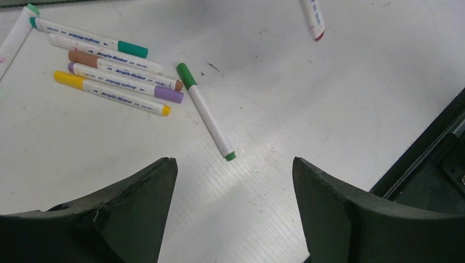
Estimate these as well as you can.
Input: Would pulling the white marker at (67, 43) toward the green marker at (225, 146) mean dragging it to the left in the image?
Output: no
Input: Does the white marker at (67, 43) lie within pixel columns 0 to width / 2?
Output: yes
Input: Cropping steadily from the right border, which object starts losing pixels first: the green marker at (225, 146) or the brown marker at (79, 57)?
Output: the green marker
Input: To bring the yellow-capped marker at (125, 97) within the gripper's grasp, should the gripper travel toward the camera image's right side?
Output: no
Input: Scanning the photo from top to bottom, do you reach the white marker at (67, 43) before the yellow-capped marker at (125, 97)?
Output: yes
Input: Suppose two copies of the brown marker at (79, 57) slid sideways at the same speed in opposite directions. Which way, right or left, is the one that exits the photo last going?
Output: right
